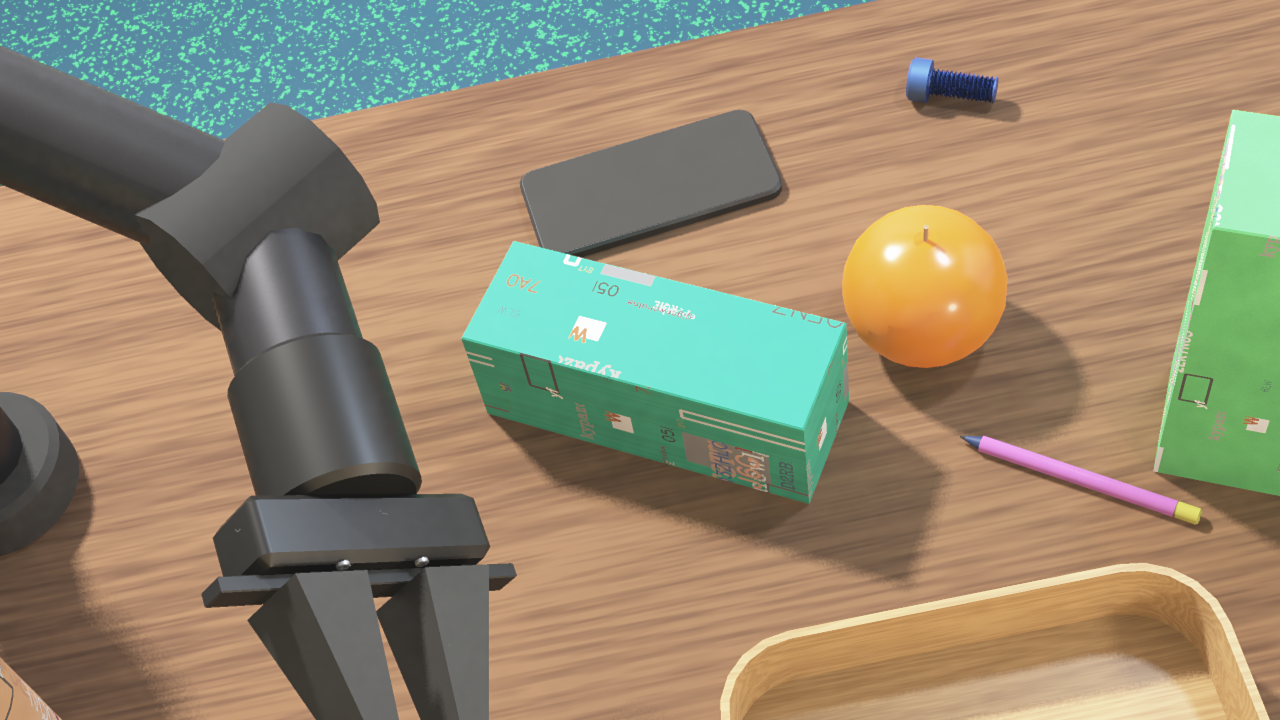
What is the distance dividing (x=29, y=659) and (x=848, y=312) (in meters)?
0.45

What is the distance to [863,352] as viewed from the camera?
91.1 centimetres

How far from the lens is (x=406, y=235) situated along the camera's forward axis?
99.4cm

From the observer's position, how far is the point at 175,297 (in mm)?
988

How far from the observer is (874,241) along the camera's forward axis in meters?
0.86

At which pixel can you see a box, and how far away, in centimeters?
(661, 369), 83.4 centimeters

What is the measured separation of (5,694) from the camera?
0.75 m

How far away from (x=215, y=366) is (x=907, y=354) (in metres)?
0.38

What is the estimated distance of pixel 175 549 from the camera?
0.89 meters

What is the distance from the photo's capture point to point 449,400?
925 millimetres

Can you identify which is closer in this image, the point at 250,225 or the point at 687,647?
the point at 250,225

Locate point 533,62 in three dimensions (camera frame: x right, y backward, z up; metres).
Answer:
(-0.138, -2.228, 0.384)

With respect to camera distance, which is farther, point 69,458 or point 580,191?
point 580,191

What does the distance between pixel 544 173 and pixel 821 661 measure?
34.7 cm

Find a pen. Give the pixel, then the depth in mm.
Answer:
[1086,478], 844 mm

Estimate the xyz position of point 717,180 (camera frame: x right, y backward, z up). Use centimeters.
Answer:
(4.4, -97.9, 10.2)

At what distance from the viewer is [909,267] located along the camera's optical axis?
846 millimetres

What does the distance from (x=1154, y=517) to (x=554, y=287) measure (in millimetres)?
315

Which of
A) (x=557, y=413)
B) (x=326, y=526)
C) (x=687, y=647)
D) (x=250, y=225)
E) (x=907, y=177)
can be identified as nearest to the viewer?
(x=326, y=526)
